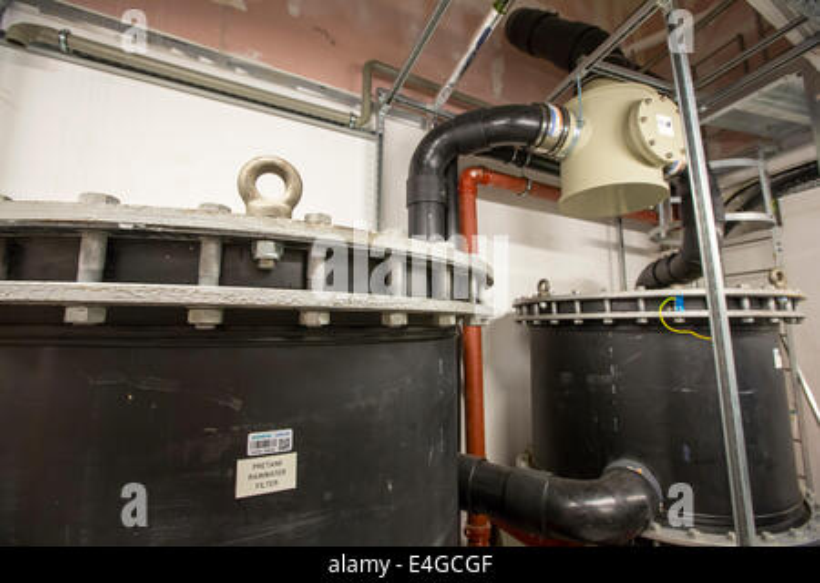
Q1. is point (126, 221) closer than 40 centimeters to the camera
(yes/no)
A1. no

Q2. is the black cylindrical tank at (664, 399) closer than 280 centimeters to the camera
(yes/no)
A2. yes

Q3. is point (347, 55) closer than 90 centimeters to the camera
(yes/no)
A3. no

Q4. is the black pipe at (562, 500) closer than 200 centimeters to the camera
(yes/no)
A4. yes

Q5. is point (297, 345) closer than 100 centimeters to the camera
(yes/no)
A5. yes

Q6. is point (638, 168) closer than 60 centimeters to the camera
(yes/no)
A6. no

